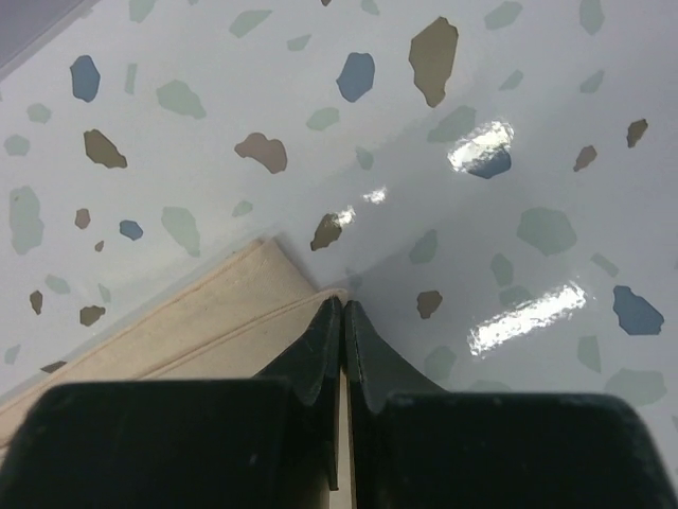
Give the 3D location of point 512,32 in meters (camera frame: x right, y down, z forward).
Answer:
(0.052, -0.072, 0.130)

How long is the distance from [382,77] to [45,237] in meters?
0.145

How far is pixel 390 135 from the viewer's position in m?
0.141

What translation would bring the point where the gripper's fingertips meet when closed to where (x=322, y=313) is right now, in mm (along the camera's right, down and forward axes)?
(-6, -2, -21)

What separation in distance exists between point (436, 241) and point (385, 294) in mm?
27

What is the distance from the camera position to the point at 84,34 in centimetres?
14.8

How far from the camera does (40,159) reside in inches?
6.27

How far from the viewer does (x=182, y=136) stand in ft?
0.493

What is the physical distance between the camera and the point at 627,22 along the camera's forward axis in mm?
125

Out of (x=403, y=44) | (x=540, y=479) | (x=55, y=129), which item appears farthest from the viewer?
(x=55, y=129)

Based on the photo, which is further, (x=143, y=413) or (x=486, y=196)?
(x=486, y=196)

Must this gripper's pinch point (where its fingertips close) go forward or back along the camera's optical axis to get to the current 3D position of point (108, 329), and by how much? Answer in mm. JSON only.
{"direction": "forward", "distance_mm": 20}

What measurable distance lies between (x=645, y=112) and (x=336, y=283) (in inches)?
4.51

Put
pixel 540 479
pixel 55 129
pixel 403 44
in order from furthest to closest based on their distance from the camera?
1. pixel 55 129
2. pixel 403 44
3. pixel 540 479

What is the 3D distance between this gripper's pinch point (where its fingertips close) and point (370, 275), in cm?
1.6

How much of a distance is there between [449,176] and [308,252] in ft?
0.184

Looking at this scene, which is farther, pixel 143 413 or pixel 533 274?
pixel 533 274

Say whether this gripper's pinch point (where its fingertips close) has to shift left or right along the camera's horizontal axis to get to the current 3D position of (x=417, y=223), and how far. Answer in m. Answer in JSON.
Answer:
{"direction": "right", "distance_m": 0.026}

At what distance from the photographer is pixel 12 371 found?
17.9 centimetres

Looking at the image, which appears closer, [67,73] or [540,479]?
[540,479]

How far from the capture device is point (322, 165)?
0.146m

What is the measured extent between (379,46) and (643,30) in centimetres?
8.0

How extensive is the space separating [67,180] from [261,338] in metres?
0.097

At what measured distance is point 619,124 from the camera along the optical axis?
13.1 centimetres

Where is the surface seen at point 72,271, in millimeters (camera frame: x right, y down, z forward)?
(-111, 4, 167)

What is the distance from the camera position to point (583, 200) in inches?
5.38

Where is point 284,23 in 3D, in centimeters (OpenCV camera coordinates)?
(-2.1, -7.9, 13.8)
